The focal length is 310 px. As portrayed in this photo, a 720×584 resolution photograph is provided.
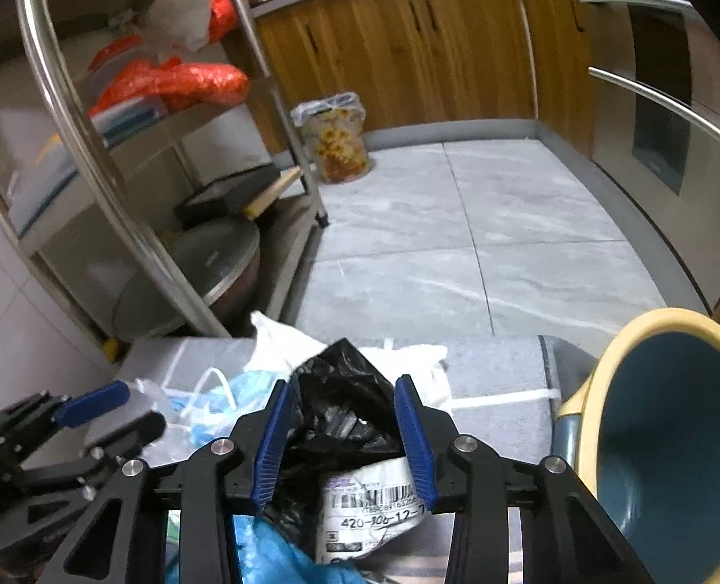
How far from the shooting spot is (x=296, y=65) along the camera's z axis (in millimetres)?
998

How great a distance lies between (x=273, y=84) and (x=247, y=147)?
62.7 centimetres

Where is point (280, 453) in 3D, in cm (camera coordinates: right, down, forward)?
(-2.5, 5.1, 8.6)

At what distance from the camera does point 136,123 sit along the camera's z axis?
0.27 metres

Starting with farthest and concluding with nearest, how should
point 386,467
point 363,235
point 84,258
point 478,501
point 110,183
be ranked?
point 363,235
point 84,258
point 110,183
point 386,467
point 478,501

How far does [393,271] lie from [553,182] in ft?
2.14

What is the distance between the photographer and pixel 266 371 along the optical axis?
227mm

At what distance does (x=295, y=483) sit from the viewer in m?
0.13

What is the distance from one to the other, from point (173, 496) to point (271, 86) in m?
0.77

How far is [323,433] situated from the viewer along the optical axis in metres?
0.14

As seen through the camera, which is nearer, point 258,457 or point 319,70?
point 258,457

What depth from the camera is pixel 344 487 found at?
0.450ft

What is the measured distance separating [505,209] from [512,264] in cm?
23.4

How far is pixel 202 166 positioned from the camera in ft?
2.85

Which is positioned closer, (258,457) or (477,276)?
(258,457)

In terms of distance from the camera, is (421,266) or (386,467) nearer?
(386,467)

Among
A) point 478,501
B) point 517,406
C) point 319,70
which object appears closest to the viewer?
point 478,501

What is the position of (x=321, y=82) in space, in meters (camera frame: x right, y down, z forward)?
(-0.145, -0.860, 1.055)

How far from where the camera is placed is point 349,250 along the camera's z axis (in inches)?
30.95

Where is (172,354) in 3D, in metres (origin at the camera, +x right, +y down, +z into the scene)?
(-0.228, 0.074, 0.324)

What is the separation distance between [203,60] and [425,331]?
3.969 feet

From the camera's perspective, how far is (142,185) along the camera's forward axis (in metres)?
0.64

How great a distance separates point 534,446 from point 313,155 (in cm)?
110.8
